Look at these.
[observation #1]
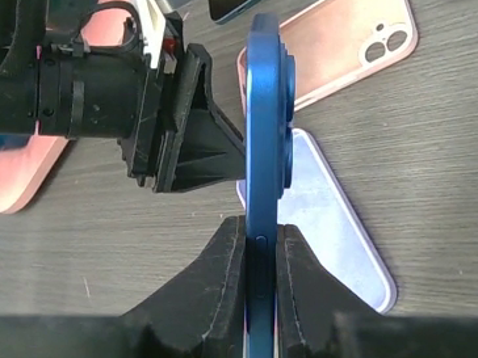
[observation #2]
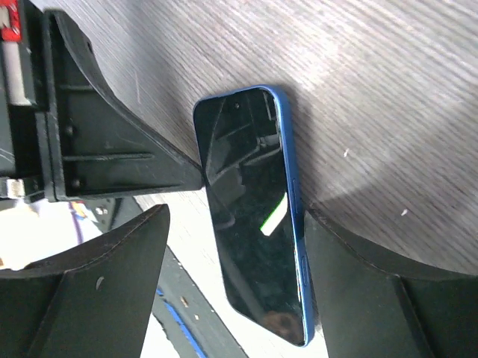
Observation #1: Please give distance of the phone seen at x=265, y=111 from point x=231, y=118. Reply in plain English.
343 mm

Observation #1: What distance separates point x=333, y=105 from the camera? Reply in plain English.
Looks like 382 mm.

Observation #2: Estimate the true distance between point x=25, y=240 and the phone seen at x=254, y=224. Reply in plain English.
Best guess: 626 mm.

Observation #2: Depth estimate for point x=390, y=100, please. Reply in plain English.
Its depth is about 113 mm.

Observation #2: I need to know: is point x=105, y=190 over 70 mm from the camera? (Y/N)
Y.

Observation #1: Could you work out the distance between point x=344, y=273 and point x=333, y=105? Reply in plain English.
Roughly 125 mm.

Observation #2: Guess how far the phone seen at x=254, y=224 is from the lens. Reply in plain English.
Close to 168 mm.

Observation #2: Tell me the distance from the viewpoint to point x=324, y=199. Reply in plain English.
I'd estimate 144 mm.

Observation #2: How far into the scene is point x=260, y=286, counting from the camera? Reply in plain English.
It's 179 mm away.

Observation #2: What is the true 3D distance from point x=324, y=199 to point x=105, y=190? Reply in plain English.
Best guess: 124 mm.

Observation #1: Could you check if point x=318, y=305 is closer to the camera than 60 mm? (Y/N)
N.

